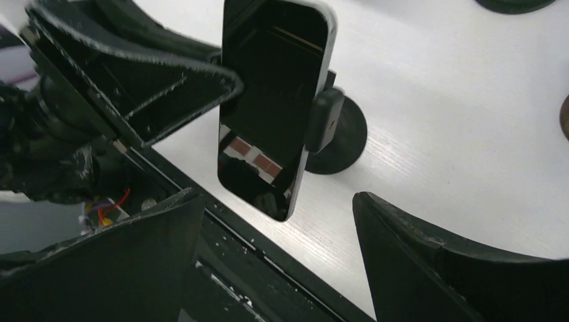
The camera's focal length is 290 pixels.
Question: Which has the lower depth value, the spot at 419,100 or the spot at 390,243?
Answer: spot at 390,243

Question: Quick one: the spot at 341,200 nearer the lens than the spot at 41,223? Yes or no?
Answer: yes

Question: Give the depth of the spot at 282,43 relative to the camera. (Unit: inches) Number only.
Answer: 6.0

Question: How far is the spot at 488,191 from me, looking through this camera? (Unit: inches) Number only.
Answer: 13.1

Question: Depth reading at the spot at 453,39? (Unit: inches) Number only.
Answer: 14.3

